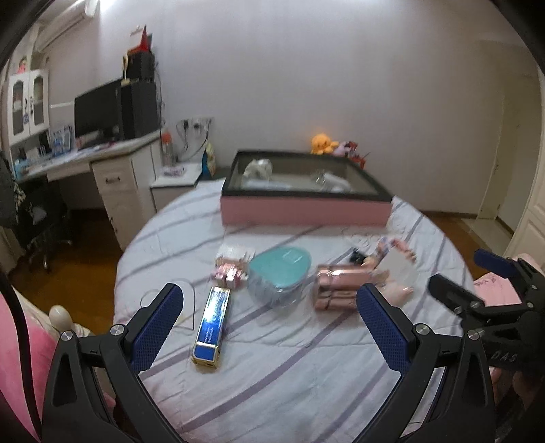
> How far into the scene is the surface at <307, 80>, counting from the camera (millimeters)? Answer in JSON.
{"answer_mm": 1156}
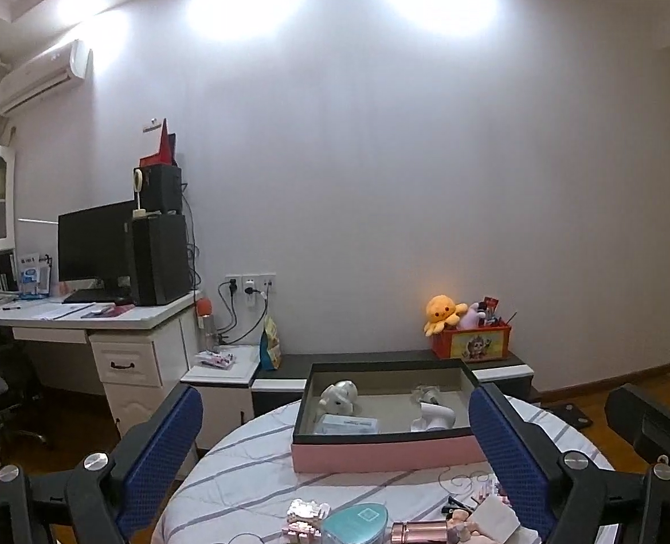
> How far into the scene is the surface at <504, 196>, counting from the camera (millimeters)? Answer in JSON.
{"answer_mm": 1531}
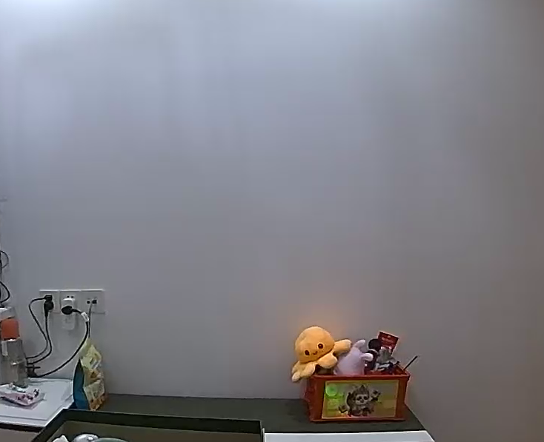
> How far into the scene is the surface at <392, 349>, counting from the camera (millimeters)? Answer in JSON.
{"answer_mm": 1534}
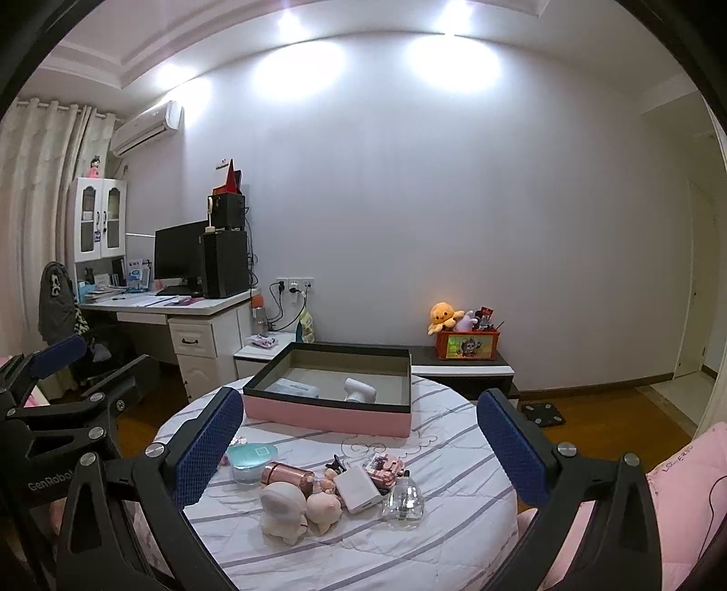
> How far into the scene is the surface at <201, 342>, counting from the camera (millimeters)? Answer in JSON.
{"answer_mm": 1204}
